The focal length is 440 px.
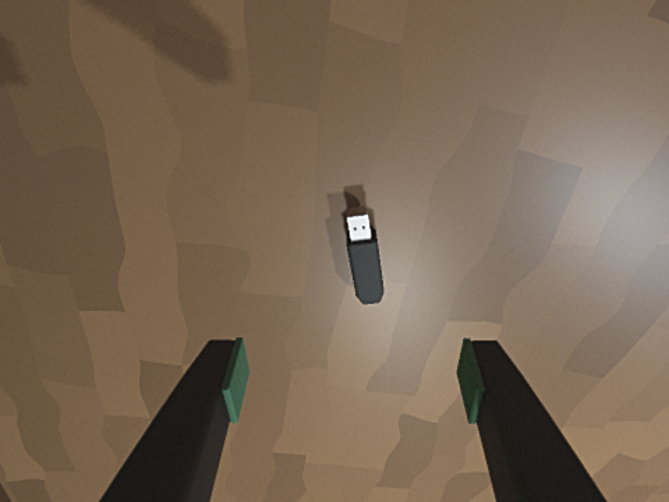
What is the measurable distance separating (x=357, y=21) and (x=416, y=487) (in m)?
0.307

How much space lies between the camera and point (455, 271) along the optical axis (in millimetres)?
197

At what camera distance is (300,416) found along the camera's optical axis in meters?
0.265

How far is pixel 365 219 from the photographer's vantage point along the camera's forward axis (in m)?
0.170

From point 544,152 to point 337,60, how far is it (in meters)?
0.084

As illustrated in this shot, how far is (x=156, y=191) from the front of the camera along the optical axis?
176 mm

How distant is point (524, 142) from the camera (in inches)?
6.29

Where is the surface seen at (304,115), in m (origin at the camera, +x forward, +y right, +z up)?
(0.156, -0.011, 0.048)

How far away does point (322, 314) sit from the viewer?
0.214 m

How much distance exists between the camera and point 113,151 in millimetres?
166

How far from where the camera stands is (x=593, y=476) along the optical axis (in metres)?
0.304

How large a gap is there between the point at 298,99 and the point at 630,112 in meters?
0.118

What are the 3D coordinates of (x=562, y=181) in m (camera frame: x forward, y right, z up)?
(0.169, 0.090, 0.027)

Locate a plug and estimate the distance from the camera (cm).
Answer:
(364, 257), 17.9 cm

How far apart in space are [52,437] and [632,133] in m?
0.353
